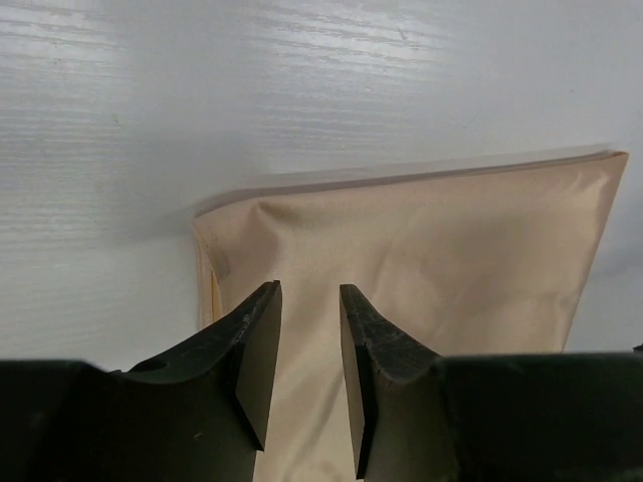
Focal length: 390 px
**Question:** How far from pixel (80, 64) is pixel (371, 72), in metres?
**Answer:** Roughly 0.109 m.

**Question:** Estimate the distance from the camera to pixel (413, 93). Give it in metres.
**Answer:** Roughly 0.177 m from the viewpoint.

**Question:** Which is nearer to us in this shot, pixel (61, 246) or pixel (558, 286)?
**Answer:** Pixel (61, 246).

**Question:** Pixel (271, 310) — depth, in metres?
**Answer:** 0.125 m or so.

**Question:** Are the camera and pixel (80, 64) less than 0.2 m apart?
**Answer:** Yep.

**Question:** i need the depth for pixel (371, 72)
Give it in metres.
**Answer:** It's 0.167 m away.

**Question:** What's the spatial distance between pixel (31, 461) and pixel (271, 310), in metres?
**Answer:** roughly 0.095 m

